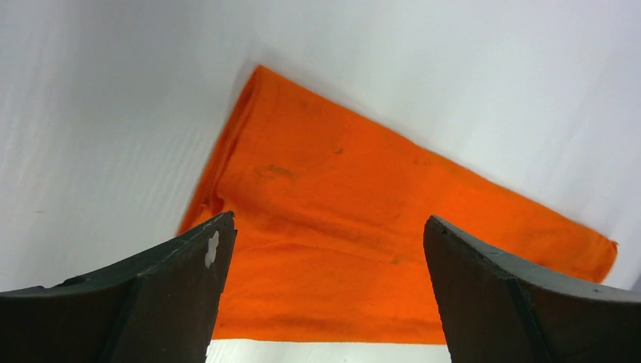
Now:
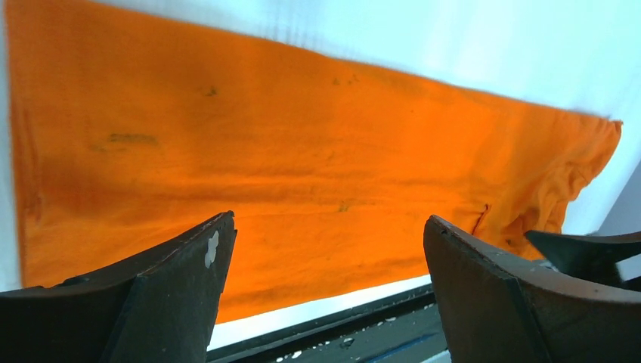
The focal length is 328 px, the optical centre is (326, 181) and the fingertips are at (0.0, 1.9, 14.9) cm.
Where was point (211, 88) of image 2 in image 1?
[338, 148]
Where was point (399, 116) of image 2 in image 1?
[450, 197]
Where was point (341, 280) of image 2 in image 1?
[377, 328]
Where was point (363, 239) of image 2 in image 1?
[403, 294]
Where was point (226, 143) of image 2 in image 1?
[333, 189]
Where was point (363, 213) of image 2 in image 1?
[408, 270]
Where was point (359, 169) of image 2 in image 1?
[413, 231]
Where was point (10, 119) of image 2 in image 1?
[218, 140]
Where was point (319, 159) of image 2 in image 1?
[388, 217]
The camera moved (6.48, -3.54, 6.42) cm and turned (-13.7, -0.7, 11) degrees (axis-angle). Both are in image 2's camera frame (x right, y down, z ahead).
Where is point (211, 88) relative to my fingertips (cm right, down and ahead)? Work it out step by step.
In image 1: (338, 148)
Lens distortion: small
Corrected for the turn = (338, 148) rotated by (13.7, 0.7, -11) degrees = (328, 63)
Parallax in x = 328 − 211 = 117 px
Pixels from centre = 328 − 326 = 2 px
Depth = (focal length × move right − pixels from centre × move ahead) / parallax = (328 × 6.48 − 2 × 6.42) / 117 = (2125.44 − 12.84) / 117 = 2112.6 / 117 = 18.1 cm
Right of the camera = (x − centre x) × depth / focal length = (211 − 326) × 18.1 / 328 = -6.3 cm
Down from the camera = (y − centre y) × depth / focal length = (88 − 181) × 18.1 / 328 = -5.1 cm
From the fingertips = (right, down, depth) − fingertips = (-6.3, -5.1, 18.1) − (0.0, 1.9, 14.9) = (-6.3, -7.0, 3.2) cm
Between the fingers? no
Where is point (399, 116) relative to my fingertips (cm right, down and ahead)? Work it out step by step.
In image 1: (450, 197)
Lens distortion: small
Corrected for the turn = (450, 197) rotated by (13.7, 0.7, -11) degrees = (451, 93)
Parallax in x = 451 − 399 = 52 px
Pixels from centre = 451 − 326 = 125 px
Depth = (focal length × move right − pixels from centre × move ahead) / parallax = (328 × 6.48 − 125 × 6.42) / 52 = (2125.44 − 802.5) / 52 = 1322.94 / 52 = 25.4 cm
Right of the camera = (x − centre x) × depth / focal length = (399 − 326) × 25.4 / 328 = 5.7 cm
Down from the camera = (y − centre y) × depth / focal length = (116 − 181) × 25.4 / 328 = -5.0 cm
From the fingertips = (right, down, depth) − fingertips = (5.7, -5.0, 25.4) − (0.0, 1.9, 14.9) = (5.7, -6.9, 10.5) cm
Between the fingers? no
